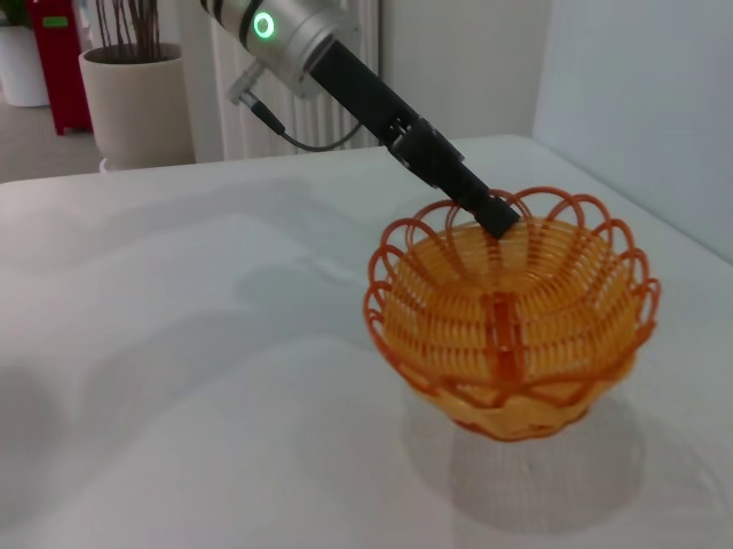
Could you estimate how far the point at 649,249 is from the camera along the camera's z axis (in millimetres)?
559

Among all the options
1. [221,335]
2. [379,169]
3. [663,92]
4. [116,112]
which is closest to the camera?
[221,335]

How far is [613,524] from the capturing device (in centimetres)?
31.9

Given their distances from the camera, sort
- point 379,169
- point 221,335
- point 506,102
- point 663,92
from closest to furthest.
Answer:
point 221,335, point 663,92, point 379,169, point 506,102

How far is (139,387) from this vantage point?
406 mm

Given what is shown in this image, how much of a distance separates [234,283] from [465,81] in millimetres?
774

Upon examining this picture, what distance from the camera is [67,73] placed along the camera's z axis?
2605mm

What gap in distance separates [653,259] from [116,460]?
41.2 centimetres

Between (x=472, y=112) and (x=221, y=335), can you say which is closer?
(x=221, y=335)

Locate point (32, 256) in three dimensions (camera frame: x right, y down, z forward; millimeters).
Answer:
(-268, -15, 550)

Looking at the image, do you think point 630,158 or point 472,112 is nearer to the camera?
point 630,158

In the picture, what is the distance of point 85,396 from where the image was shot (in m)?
0.399

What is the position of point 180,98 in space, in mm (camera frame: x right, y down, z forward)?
(-590, -542, 2132)

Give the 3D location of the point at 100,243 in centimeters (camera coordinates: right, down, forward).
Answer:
(-22.3, -2.7, 57.0)

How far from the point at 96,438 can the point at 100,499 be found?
0.044 metres

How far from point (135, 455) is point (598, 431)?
24.2 centimetres

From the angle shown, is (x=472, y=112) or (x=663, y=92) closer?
(x=663, y=92)

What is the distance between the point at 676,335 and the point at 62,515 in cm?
37.1

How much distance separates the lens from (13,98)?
2.812m

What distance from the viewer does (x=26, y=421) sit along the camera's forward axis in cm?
38.1

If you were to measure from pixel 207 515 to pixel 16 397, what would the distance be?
154mm

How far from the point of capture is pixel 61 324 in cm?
46.5

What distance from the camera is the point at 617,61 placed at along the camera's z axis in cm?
65.0
